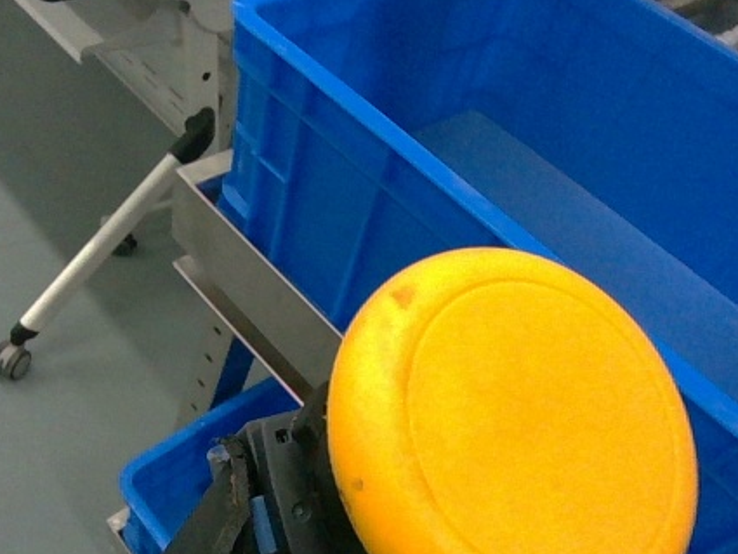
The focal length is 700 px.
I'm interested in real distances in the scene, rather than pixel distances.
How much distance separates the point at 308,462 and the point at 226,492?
0.013 metres

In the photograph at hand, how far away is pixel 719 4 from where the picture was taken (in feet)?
3.414

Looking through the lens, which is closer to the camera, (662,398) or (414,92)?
(662,398)

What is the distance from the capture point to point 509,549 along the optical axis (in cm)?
6.0

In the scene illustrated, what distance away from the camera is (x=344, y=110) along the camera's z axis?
1.157ft

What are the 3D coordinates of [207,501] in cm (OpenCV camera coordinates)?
(-1.9, 2.6, 7.6)

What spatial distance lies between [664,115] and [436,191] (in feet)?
1.059

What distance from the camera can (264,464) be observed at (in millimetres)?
82

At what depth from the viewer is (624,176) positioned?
61.6 centimetres

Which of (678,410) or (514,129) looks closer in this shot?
(678,410)

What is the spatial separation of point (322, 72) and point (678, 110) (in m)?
0.332

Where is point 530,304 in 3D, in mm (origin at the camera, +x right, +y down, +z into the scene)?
(17, 3, 74)

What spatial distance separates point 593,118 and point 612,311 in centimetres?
58.0

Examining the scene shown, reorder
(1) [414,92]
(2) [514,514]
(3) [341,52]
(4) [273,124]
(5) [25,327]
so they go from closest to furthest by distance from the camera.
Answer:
(2) [514,514], (4) [273,124], (3) [341,52], (1) [414,92], (5) [25,327]

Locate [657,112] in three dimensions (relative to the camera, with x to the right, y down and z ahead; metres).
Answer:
(0.228, -0.131, 0.575)

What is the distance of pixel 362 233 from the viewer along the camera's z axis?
39.0 cm

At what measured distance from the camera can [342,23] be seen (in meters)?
0.472

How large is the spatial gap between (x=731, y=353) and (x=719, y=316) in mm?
37

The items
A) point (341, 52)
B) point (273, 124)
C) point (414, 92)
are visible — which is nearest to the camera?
point (273, 124)

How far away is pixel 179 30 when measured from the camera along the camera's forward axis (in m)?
1.035

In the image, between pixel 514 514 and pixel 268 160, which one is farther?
pixel 268 160

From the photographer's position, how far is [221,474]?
8.1 cm

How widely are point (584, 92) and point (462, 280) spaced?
0.588 metres
